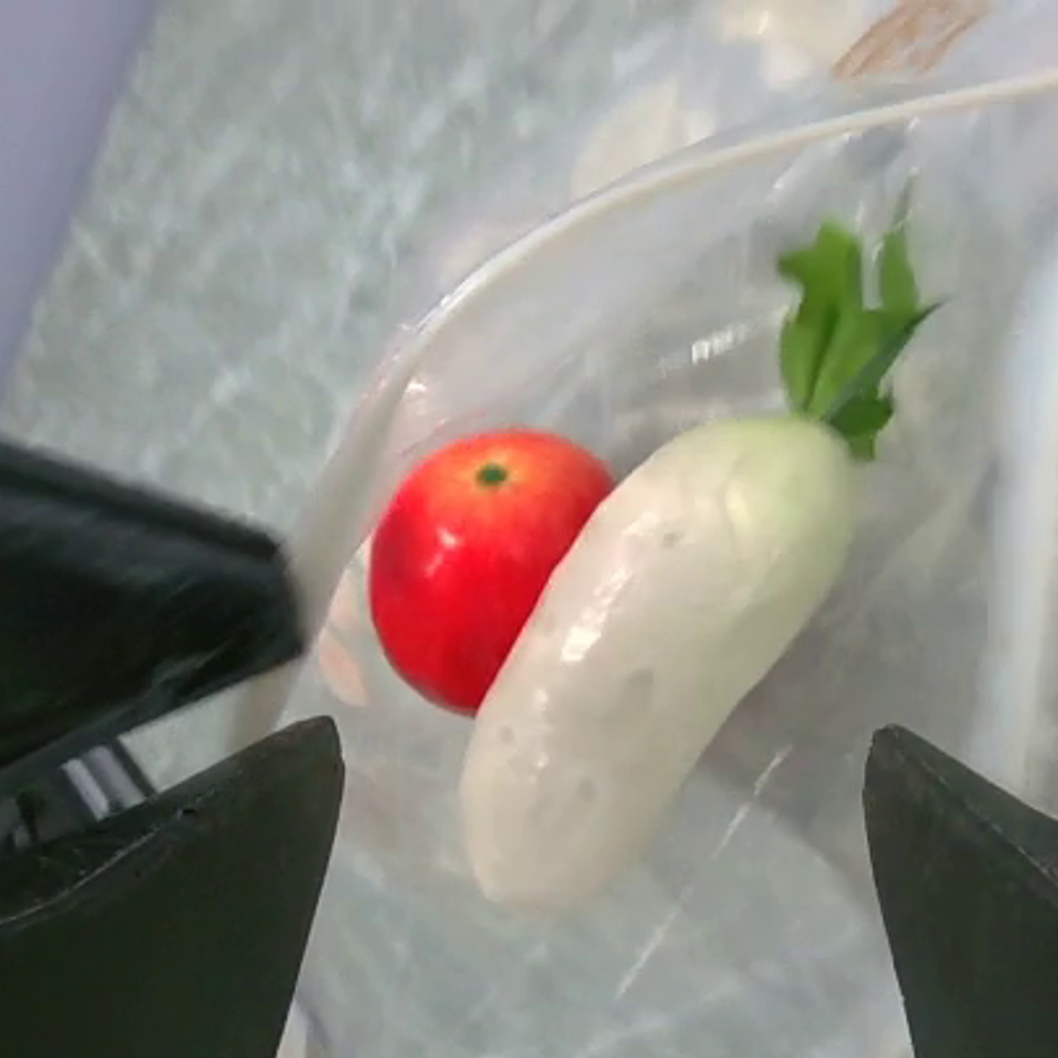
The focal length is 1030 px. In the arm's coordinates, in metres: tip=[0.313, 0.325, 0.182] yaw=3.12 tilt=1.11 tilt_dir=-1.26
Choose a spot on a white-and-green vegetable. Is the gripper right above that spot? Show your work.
White-and-green vegetable: at (701, 568)
Going straight down, the gripper lands at: (940, 755)
Offset right in the picture ~ -0.015 m
Offset up in the picture ~ 0.038 m
Picture right, in the arm's axes = (cos(yaw), sin(yaw)) = (cos(3.12), sin(3.12)) = (-1.000, 0.022)
Picture up, in the arm's axes = (-sin(yaw), cos(yaw)) = (-0.022, -1.000)
Move = offset right * picture right + offset up * picture up = -0.015 * (-1.000, 0.022) + 0.038 * (-0.022, -1.000) = (0.014, -0.038) m
New position = tip + move = (0.313, 0.325) + (0.014, -0.038) = (0.327, 0.287) m
Length of the move = sqrt(0.014**2 + (-0.038)**2) = 0.040 m
Lined up (within 0.02 m)? 0.040 >= 0.02, so no
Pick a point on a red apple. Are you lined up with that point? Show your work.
Red apple: at (487, 515)
Going straight down, the gripper lands at: (940, 755)
Offset right in the picture ~ -0.088 m
Offset up in the picture ~ 0.062 m
Picture right, in the arm's axes = (cos(yaw), sin(yaw)) = (cos(3.12), sin(3.12)) = (-1.000, 0.022)
Picture up, in the arm's axes = (-sin(yaw), cos(yaw)) = (-0.022, -1.000)
Move = offset right * picture right + offset up * picture up = -0.088 * (-1.000, 0.022) + 0.062 * (-0.022, -1.000) = (0.087, -0.064) m
New position = tip + move = (0.313, 0.325) + (0.087, -0.064) = (0.400, 0.261) m
Length of the move = sqrt(0.087**2 + (-0.064)**2) = 0.108 m
Lined up (within 0.02 m)? 0.108 >= 0.02, so no
